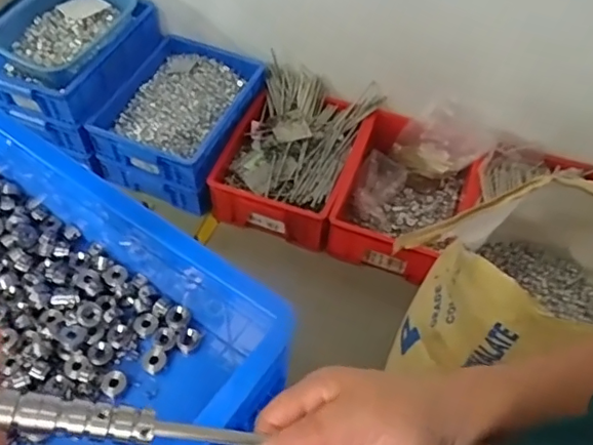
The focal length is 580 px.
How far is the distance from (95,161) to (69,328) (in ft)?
3.75

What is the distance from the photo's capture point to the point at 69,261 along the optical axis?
52.1 centimetres

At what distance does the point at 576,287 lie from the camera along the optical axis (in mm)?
1033

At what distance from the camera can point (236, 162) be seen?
58.07 inches

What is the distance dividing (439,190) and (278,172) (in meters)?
0.43

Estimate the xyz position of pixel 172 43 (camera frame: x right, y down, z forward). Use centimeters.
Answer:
(-36.1, -52.2, 169.8)

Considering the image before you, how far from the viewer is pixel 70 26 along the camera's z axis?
154.1 cm

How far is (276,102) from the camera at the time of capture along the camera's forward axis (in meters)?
1.65

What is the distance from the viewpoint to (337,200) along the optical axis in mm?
1363

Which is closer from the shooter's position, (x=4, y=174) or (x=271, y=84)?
(x=4, y=174)

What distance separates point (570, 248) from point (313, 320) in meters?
0.71

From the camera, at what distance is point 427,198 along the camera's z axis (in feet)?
5.07

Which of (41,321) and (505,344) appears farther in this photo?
(505,344)

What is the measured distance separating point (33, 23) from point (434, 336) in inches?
51.19

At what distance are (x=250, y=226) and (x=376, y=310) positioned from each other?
0.39 meters

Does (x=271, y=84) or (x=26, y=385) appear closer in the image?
(x=26, y=385)

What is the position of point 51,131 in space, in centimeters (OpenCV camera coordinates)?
(-62.6, -23.2, 148.9)

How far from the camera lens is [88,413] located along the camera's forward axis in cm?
29.2

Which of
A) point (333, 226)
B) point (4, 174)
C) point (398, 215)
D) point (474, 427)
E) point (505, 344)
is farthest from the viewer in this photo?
point (398, 215)

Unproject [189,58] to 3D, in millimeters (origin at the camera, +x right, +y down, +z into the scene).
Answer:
(-312, -476, 1693)

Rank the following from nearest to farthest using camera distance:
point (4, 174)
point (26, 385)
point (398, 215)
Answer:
point (26, 385)
point (4, 174)
point (398, 215)

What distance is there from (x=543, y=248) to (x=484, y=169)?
366 millimetres

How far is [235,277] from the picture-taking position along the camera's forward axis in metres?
0.41
